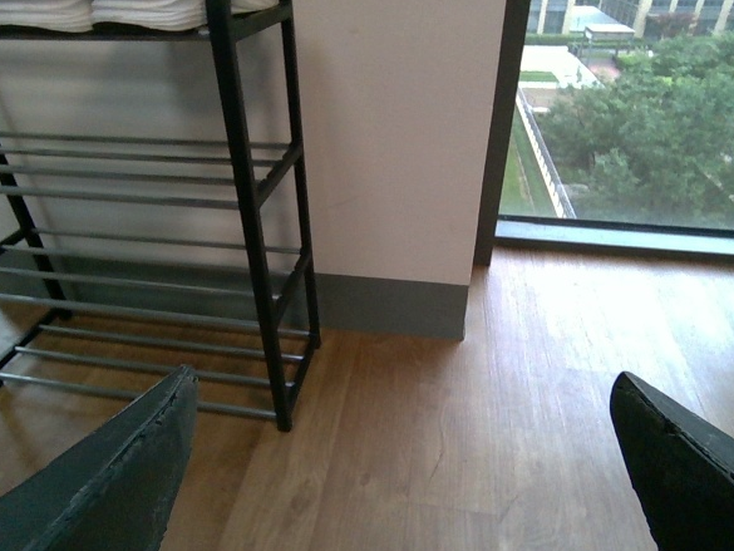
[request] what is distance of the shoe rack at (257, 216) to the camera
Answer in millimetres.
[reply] 547
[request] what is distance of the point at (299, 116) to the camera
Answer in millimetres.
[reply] 624
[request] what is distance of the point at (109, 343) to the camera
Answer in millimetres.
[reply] 898
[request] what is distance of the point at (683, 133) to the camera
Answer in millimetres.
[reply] 1003
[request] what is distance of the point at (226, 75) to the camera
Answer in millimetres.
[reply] 451
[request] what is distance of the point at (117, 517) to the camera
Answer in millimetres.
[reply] 72
